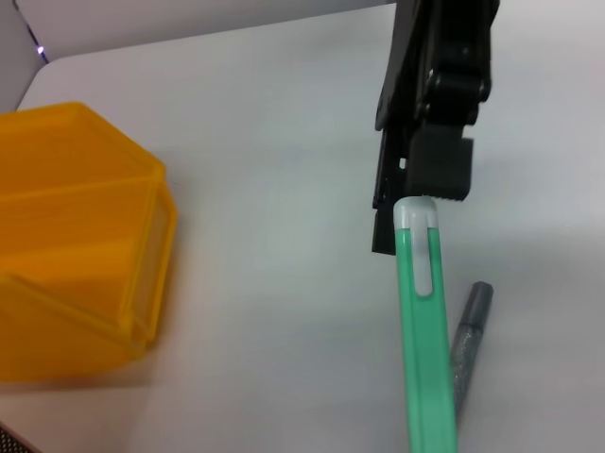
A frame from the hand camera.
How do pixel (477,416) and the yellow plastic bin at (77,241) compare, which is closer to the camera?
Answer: pixel (477,416)
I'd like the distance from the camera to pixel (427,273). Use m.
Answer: 0.211 m
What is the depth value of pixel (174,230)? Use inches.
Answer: 17.4 in
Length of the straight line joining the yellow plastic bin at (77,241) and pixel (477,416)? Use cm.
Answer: 30.5 cm
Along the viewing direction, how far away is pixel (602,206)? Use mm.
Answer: 384 mm
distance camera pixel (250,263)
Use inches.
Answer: 16.0 in
